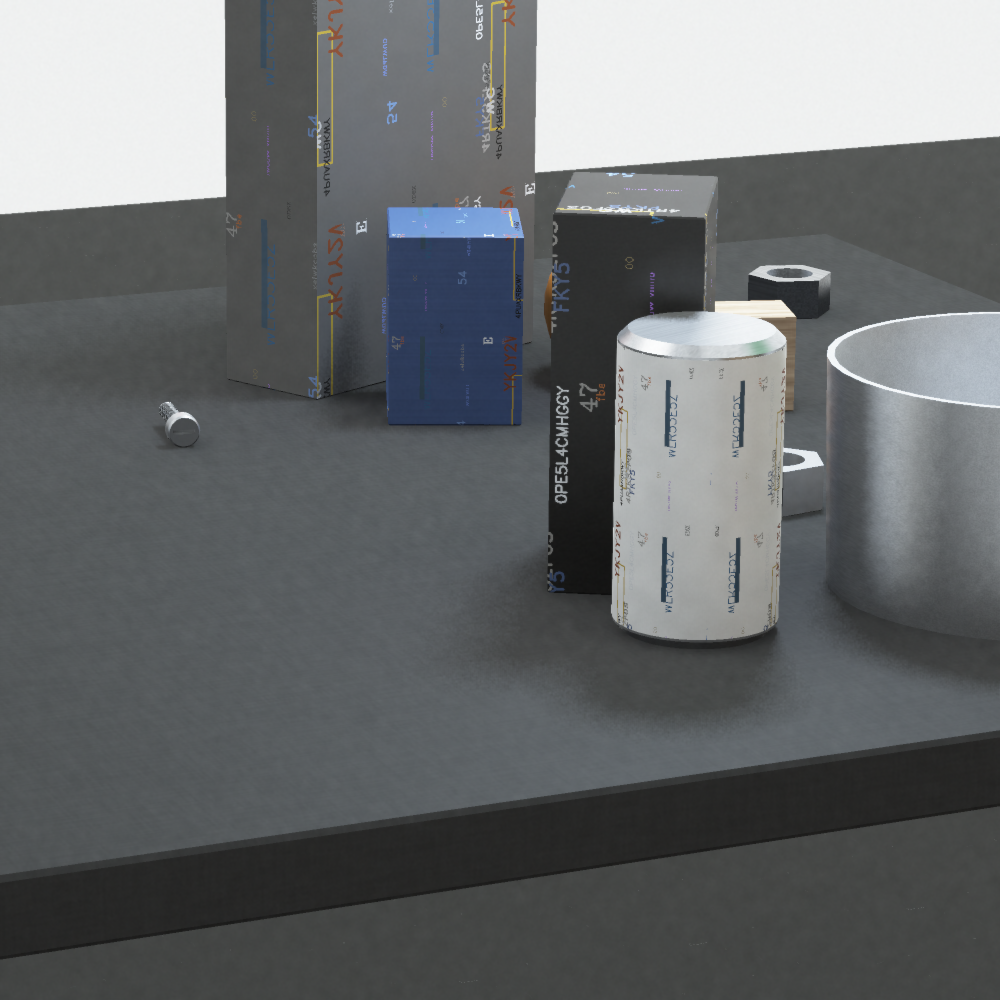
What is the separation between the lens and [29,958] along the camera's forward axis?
353.5cm

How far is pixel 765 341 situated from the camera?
1.609 m

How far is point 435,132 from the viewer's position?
203.5 cm

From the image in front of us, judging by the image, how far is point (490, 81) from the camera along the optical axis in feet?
6.758

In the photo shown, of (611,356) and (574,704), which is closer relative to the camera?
(574,704)

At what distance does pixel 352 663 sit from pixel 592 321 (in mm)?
175

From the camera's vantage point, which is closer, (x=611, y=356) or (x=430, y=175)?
(x=611, y=356)

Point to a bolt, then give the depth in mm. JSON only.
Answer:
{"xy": [179, 426], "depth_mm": 1912}

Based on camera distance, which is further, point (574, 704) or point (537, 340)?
point (537, 340)

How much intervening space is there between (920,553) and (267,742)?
0.292 m

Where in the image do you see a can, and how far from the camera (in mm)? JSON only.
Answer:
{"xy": [698, 479], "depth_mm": 1609}

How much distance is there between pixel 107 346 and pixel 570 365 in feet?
1.596

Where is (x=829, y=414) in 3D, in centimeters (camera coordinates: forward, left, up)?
(169.8, -13.4, 3.5)

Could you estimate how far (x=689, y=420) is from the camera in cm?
160.3

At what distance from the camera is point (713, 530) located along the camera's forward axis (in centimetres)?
161.5

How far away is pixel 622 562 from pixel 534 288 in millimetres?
624

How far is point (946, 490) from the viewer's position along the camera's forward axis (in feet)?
5.374

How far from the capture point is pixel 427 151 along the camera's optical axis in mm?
2033

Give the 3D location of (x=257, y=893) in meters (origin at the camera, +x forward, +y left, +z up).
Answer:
(1.425, 0.083, -0.134)
